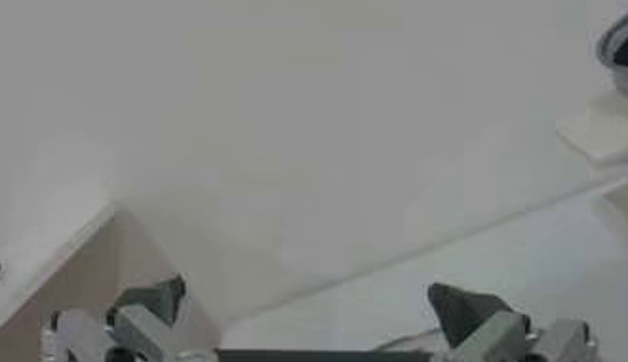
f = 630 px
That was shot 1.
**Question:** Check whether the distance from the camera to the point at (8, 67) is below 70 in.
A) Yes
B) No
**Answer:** A

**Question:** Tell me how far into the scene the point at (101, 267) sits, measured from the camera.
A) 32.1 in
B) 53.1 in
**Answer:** A

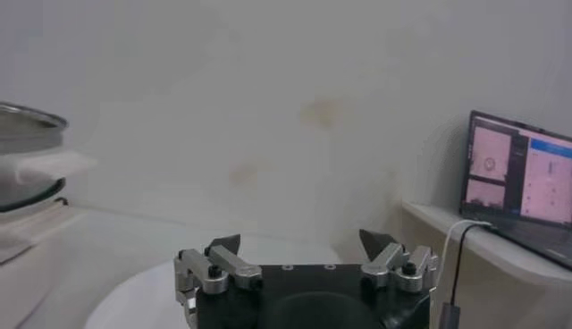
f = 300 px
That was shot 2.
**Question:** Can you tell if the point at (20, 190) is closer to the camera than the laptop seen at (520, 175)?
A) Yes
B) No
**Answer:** A

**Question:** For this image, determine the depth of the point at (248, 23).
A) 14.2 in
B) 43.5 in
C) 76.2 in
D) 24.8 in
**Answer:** D

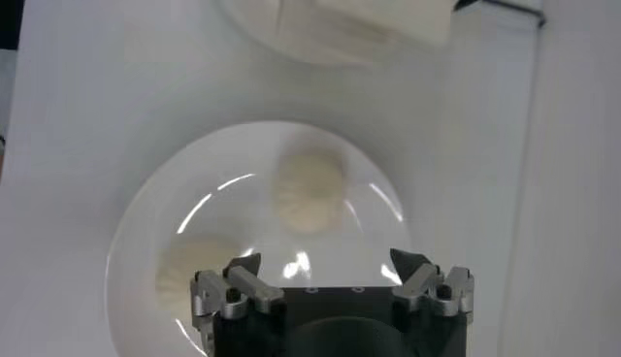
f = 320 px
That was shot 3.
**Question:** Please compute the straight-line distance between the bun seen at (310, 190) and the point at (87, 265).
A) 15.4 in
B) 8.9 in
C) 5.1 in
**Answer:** B

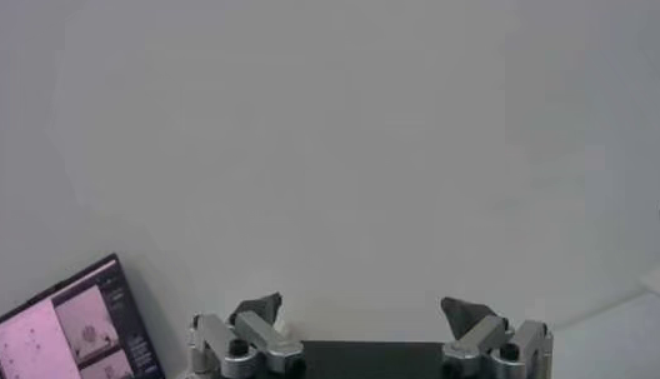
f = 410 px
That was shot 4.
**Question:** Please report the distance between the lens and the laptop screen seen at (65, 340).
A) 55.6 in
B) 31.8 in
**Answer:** B

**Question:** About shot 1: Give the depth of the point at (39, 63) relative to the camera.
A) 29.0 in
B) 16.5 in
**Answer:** A

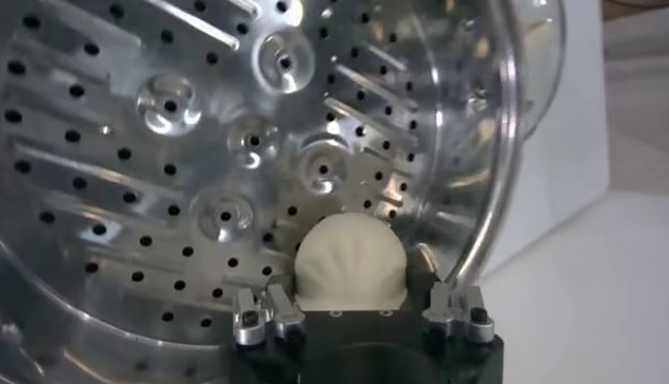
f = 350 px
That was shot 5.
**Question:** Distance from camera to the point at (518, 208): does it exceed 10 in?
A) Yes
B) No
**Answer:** A

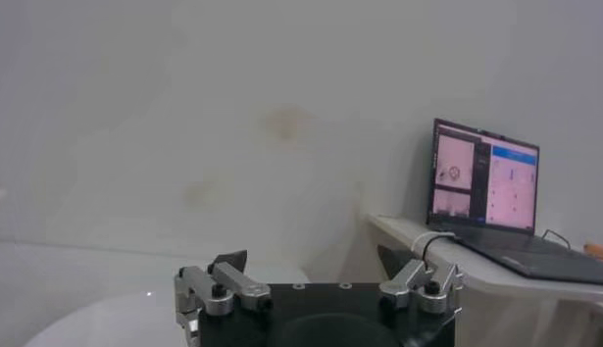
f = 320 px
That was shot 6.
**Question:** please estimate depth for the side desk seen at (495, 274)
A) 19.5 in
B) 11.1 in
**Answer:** A

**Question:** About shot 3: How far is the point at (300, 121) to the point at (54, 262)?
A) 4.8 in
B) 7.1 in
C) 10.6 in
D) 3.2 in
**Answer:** C

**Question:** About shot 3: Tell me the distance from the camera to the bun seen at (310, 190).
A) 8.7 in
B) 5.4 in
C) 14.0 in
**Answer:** C

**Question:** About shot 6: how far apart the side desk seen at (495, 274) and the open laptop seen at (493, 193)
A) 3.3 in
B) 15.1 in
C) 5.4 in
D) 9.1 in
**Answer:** B

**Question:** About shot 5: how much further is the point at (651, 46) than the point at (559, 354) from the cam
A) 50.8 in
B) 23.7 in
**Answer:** B

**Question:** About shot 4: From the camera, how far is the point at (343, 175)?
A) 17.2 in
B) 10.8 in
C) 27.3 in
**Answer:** C

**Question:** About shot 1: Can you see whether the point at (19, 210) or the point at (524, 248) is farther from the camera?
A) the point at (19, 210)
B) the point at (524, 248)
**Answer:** A

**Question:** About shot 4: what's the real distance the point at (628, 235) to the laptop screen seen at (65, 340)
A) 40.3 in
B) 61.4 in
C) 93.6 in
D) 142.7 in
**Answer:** A

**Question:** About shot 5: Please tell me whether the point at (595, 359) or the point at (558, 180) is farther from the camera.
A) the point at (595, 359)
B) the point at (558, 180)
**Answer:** B

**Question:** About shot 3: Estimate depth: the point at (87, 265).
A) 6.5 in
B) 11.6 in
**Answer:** B

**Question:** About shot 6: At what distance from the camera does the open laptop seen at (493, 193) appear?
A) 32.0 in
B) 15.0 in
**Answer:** A

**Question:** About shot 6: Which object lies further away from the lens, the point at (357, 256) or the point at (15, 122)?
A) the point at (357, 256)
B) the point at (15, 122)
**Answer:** A

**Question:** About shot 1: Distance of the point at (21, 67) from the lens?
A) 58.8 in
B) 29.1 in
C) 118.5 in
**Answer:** B

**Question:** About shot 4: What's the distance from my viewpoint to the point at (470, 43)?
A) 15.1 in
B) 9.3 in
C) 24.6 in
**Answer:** C

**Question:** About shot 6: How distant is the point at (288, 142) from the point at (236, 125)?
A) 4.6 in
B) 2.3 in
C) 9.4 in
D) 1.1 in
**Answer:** A

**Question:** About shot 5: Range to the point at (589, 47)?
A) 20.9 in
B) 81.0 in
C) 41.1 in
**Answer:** A

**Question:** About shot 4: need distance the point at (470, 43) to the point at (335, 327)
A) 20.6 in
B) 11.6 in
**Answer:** A

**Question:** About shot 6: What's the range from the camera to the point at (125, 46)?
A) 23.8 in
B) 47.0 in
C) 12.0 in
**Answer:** A

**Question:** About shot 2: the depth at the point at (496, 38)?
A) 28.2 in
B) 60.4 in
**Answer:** A

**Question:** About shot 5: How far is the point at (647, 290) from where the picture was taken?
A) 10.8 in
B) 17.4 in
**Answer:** B

